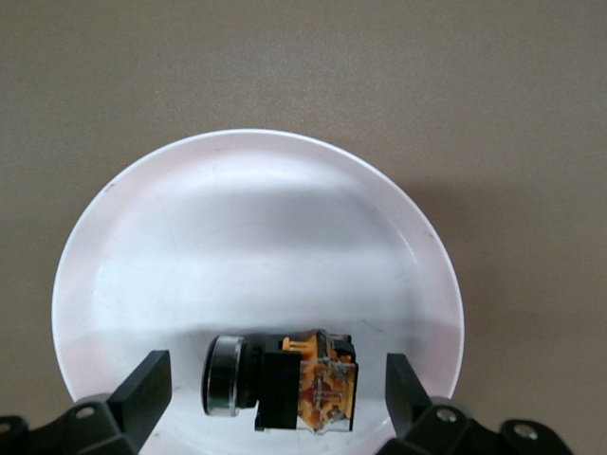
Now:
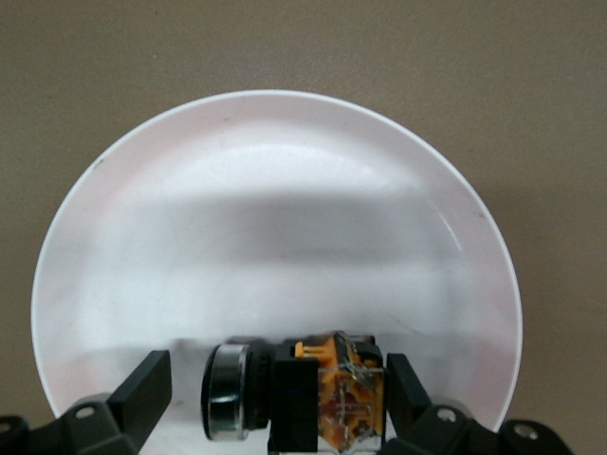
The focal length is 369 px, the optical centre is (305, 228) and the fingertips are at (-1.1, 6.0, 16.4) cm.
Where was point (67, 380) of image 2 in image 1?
[80, 365]
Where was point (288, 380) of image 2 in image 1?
[276, 369]
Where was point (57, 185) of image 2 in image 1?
[72, 200]
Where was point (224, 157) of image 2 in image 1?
[216, 180]
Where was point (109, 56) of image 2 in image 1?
[118, 91]
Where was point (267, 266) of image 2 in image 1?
[254, 272]
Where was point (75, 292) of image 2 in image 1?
[88, 293]
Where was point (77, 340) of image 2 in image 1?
[89, 332]
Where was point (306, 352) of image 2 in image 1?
[292, 346]
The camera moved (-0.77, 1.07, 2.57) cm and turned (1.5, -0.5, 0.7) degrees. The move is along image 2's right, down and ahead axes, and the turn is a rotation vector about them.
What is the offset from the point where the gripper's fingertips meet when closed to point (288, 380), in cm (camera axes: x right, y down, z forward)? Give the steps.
Same point in image 1: (276, 369)
Lens distortion: small, but the parallax is too slight for a reliable depth
Depth ≈ 13.2 cm
Right of the camera = (x − centre x) × depth ÷ focal length = (288 − 305) × 13.2 ÷ 369 = -0.6 cm
Down from the camera = (y − centre y) × depth ÷ focal length = (380 − 228) × 13.2 ÷ 369 = 5.4 cm
Offset = (right, down, depth) − fingertips = (-0.6, 5.4, 13.2) − (-1.1, 6.0, 16.4) = (0.5, -0.6, -3.2) cm
Between the fingers? maybe
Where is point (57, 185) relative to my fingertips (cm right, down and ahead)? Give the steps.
Same point in image 1: (72, 200)
Lens distortion: small
Corrected for the turn = (72, 200) rotated by (-1.5, 0.5, -0.7) degrees = (77, 213)
Disparity in y = 213 − 185 = 28 px
Pixels from centre = 213 − 228 = -15 px
Depth = (focal length × move down − pixels from centre × move ahead) ÷ disparity = (369 × 1.07 − (-15) × 2.57) ÷ 28 = (394.83 − (-38.55)) ÷ 28 = 433.38 ÷ 28 = 15.5 cm
Right of the camera ≈ -10.6 cm
Down from the camera ≈ -1.9 cm
Offset = (right, down, depth) − fingertips = (-10.6, -1.9, 15.5) − (-1.1, 6.0, 16.4) = (-9.5, -7.9, -0.9) cm
Between the fingers? no
